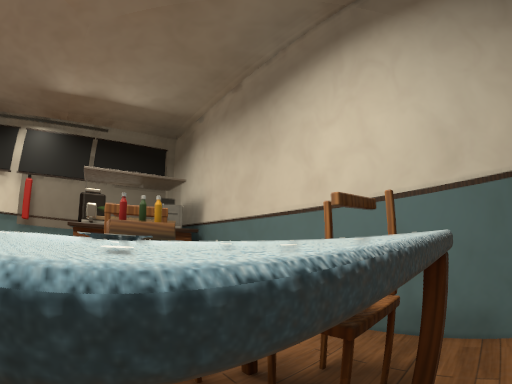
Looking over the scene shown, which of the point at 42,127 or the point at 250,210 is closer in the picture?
the point at 250,210

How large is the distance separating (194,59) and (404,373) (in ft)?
12.316

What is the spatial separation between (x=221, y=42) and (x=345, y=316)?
3180 millimetres

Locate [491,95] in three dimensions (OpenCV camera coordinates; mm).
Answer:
(1556, -638, 1009)

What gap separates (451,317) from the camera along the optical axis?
1103 mm

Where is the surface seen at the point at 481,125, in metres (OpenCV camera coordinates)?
(1.468, -0.433, 1.090)

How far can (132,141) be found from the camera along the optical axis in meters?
4.912

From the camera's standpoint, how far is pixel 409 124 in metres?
1.535

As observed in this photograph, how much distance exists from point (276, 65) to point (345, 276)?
317.7 cm

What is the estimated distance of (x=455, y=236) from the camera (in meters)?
1.196

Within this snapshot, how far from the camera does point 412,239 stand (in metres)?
0.290

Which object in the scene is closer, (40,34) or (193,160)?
(40,34)

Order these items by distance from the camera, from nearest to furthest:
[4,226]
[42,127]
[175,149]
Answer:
[4,226] → [42,127] → [175,149]

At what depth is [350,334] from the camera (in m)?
0.632

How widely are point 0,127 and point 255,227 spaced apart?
5382mm

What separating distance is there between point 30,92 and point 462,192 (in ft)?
18.918

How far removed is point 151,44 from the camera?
8.253ft

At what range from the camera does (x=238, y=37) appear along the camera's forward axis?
256.4 centimetres

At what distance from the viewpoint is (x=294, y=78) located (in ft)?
8.439

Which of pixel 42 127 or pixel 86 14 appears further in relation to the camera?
pixel 42 127

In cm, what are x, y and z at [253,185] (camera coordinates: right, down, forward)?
(-3.0, -7.8, 297.7)

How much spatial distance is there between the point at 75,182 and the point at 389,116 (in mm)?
5146

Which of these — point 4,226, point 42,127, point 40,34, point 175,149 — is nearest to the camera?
point 40,34
